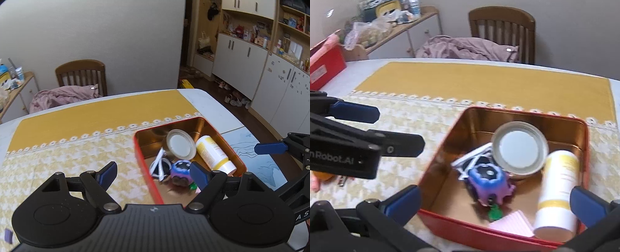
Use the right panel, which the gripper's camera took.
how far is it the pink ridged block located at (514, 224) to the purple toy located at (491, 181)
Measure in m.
0.059
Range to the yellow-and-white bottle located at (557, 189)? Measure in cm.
22.3
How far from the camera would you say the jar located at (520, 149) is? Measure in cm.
29.5
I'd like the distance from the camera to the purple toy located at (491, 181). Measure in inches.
9.7
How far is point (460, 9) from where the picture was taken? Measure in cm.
119.9
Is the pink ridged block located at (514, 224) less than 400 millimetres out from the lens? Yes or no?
Yes
